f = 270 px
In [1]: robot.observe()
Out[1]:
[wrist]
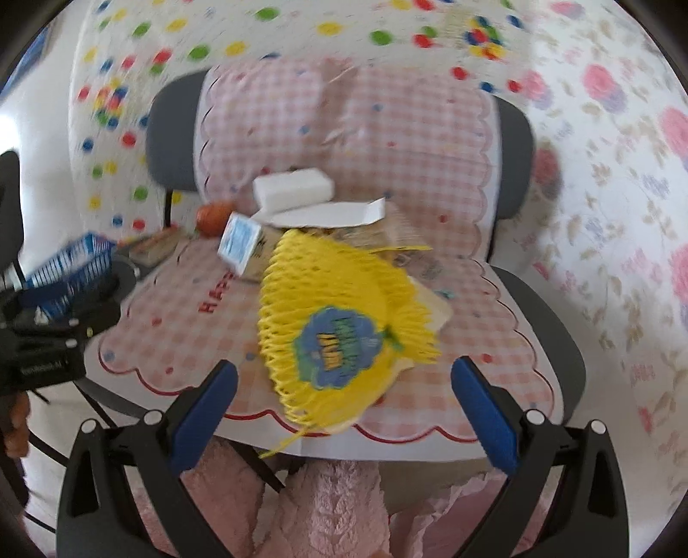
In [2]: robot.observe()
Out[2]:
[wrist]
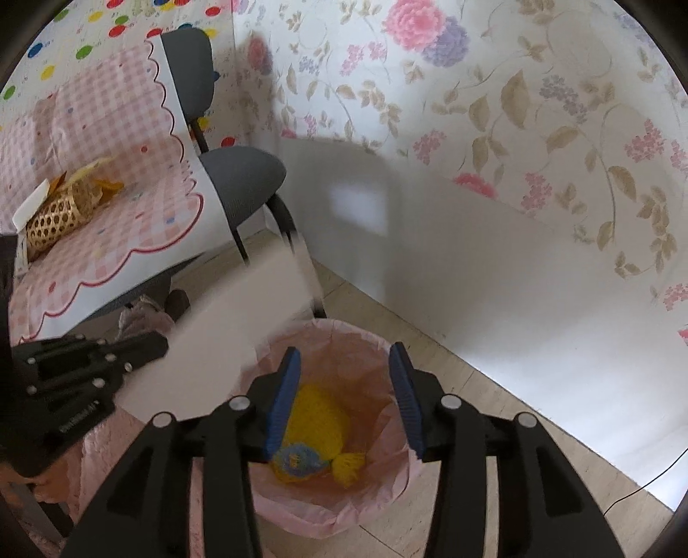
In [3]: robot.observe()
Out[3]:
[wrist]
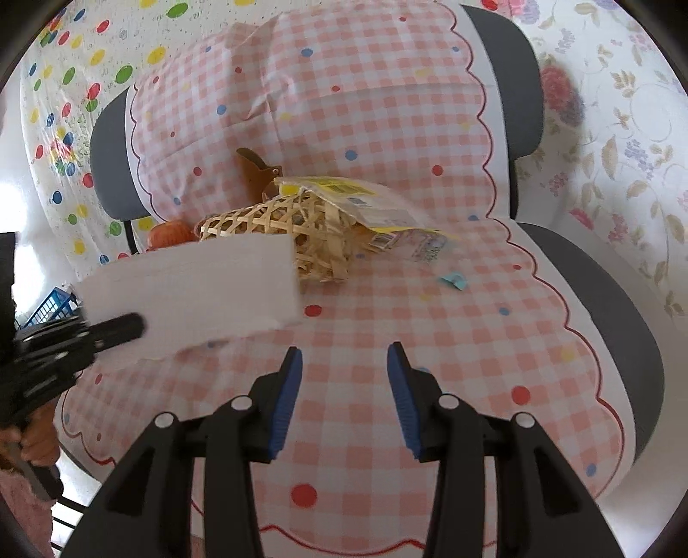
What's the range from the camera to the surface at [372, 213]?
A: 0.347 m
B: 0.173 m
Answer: B: 0.173 m
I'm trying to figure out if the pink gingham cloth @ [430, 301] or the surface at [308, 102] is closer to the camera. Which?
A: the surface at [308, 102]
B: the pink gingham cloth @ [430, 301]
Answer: B: the pink gingham cloth @ [430, 301]
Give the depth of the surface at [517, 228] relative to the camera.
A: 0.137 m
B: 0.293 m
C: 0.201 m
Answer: B: 0.293 m
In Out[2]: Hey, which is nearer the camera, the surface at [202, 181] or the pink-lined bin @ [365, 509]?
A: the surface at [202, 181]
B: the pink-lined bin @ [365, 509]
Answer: B: the pink-lined bin @ [365, 509]
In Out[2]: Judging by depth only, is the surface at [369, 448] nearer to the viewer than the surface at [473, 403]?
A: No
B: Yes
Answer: B: Yes
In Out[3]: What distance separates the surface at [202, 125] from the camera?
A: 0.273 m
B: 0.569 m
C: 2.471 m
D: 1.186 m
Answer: A: 0.273 m
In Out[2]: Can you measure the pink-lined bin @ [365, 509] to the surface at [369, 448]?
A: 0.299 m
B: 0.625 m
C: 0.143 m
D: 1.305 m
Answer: C: 0.143 m
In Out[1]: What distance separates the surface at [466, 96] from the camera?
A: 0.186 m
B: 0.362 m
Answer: B: 0.362 m
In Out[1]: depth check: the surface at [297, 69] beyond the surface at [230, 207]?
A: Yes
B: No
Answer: B: No
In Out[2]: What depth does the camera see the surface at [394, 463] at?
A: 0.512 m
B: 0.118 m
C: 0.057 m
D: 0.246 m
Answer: D: 0.246 m
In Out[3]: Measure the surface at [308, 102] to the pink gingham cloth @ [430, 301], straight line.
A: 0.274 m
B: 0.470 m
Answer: A: 0.274 m
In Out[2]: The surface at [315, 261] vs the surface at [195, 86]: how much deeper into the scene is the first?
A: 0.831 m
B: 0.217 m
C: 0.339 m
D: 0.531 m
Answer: D: 0.531 m
